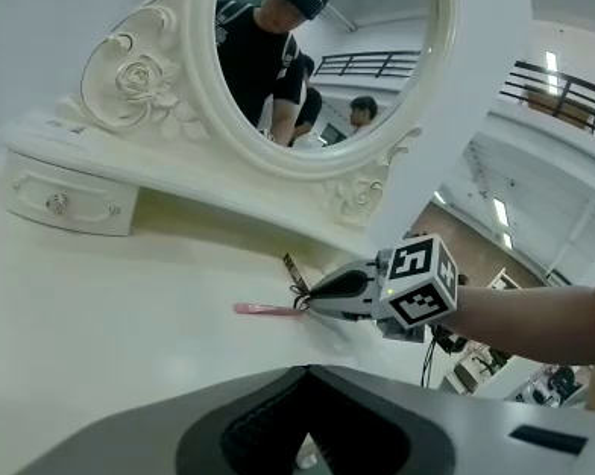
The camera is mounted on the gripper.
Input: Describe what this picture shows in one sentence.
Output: A gripper with black-and-white markers reaches toward a slim pink item on a white dressing table, with people reflected in its ornate mirror.
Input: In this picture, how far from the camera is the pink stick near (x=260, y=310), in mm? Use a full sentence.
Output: Looking through the camera, the pink stick near (x=260, y=310) is about 293 millimeters away.
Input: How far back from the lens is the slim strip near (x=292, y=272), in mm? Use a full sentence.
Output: From where the picture was taken, the slim strip near (x=292, y=272) is about 430 millimeters away.
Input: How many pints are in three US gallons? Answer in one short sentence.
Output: There are 24 US pints in three US gallons.
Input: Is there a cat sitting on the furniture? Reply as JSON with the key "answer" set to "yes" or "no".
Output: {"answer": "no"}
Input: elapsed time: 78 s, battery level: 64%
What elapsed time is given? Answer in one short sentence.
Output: The elapsed time is 78 seconds.
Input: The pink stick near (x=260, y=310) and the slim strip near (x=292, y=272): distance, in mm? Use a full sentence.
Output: The 3D distance between the pink stick near (x=260, y=310) and the slim strip near (x=292, y=272) comes to 146 millimeters.
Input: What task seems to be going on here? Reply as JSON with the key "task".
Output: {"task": "handling a slim pink item on a white dressing table with a gripper"}
